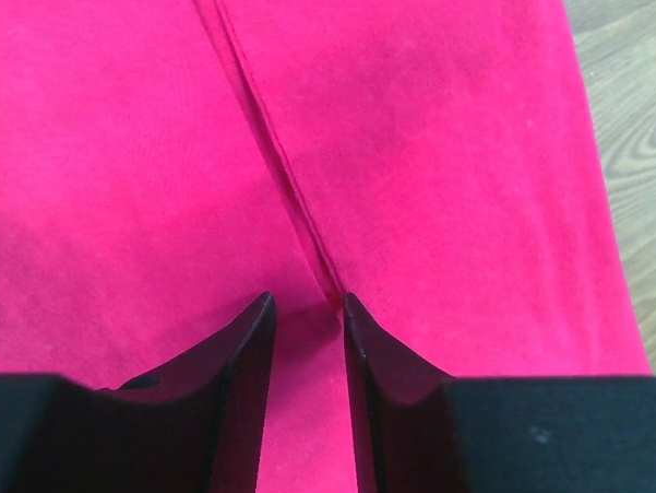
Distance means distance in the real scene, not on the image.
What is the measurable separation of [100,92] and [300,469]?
0.493ft

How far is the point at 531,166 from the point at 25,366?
0.194 meters

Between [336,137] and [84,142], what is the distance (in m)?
0.080

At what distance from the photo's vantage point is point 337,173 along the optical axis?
0.151m

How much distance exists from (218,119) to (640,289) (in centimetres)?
20.9

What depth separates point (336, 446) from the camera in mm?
170

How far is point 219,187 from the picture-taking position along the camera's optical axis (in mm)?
141

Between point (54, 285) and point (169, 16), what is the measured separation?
0.089 meters

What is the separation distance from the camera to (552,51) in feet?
0.543

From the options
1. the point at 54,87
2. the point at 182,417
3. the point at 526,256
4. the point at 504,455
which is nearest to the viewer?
the point at 504,455

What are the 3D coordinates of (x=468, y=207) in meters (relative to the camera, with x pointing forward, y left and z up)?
(0.169, -0.056, 0.015)

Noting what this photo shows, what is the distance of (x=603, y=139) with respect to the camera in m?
0.183

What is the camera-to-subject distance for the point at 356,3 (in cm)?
14.1

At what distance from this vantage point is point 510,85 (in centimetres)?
16.4

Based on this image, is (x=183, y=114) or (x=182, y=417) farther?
(x=183, y=114)

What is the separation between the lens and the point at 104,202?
5.14 inches

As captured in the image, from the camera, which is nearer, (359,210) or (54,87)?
(54,87)

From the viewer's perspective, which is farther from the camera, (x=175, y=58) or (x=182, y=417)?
(x=175, y=58)

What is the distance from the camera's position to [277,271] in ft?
0.495

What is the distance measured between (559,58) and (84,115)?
17.2 cm

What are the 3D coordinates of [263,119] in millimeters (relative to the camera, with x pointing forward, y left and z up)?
(142, 21, 42)

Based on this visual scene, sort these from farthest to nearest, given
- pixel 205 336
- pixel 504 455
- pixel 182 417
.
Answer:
pixel 205 336 → pixel 182 417 → pixel 504 455

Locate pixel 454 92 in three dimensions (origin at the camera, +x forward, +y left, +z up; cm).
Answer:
(15.8, -4.7, 5.7)
